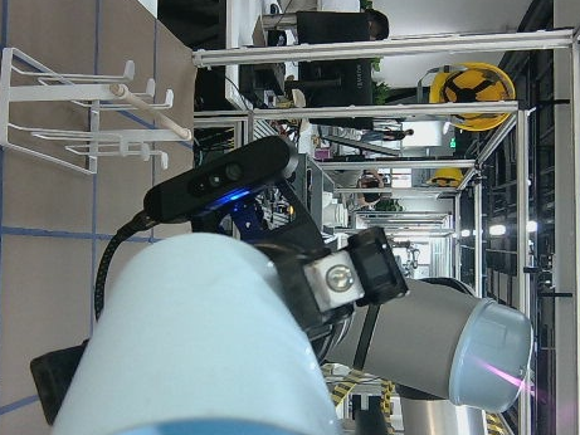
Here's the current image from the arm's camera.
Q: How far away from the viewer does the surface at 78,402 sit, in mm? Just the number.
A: 133
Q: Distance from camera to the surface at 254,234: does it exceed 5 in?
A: Yes.
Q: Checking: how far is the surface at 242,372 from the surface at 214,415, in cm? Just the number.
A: 1.4
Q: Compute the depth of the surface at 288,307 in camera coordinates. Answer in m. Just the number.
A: 0.175
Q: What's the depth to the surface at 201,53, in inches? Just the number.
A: 58.6
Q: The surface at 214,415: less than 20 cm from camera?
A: Yes.
